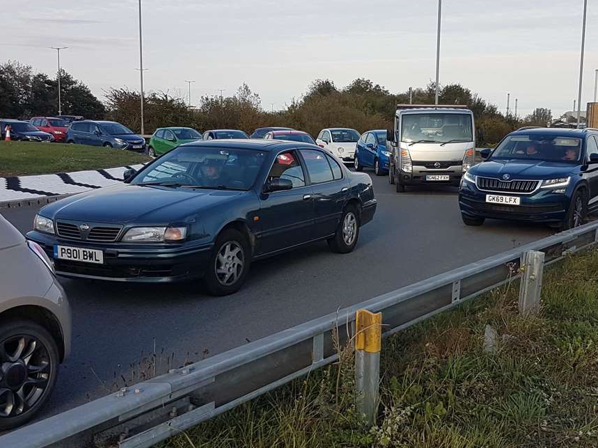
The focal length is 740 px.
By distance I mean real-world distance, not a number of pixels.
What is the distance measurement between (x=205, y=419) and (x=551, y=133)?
10.9 meters

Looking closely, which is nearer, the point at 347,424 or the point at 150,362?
the point at 347,424

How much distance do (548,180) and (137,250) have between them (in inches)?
271

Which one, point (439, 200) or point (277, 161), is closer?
point (277, 161)

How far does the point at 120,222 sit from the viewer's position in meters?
6.54

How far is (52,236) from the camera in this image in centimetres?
676

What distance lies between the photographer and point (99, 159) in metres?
23.2

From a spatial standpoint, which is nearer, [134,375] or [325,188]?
[134,375]

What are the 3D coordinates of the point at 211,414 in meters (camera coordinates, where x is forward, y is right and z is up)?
(3.25, -0.37, -0.81)

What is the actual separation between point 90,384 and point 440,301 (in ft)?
7.78

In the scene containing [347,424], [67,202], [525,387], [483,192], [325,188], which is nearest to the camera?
[347,424]

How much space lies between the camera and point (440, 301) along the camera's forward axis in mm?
5146

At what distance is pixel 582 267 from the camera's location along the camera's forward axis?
7.68 meters

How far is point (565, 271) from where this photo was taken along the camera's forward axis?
7.45 meters

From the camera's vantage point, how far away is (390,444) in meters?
3.64

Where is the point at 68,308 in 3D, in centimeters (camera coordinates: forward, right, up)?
(445, -132, -48)

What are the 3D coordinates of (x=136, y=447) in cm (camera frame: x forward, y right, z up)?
(292, -61, -85)

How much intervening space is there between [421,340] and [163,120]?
4586 cm

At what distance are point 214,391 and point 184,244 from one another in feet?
11.1

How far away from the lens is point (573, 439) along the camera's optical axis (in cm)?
399

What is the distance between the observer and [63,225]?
672 centimetres

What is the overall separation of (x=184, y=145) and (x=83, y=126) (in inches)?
1264

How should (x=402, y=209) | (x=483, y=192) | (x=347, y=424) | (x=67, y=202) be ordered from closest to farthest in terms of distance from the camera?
(x=347, y=424) < (x=67, y=202) < (x=483, y=192) < (x=402, y=209)
